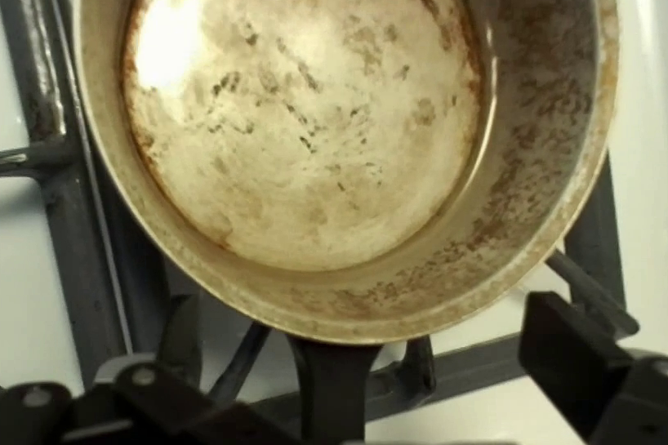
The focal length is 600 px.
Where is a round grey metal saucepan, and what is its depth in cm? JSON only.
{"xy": [349, 91], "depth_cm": 21.2}
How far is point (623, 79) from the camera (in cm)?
28.0
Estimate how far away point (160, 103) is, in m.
0.20
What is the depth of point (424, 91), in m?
0.21
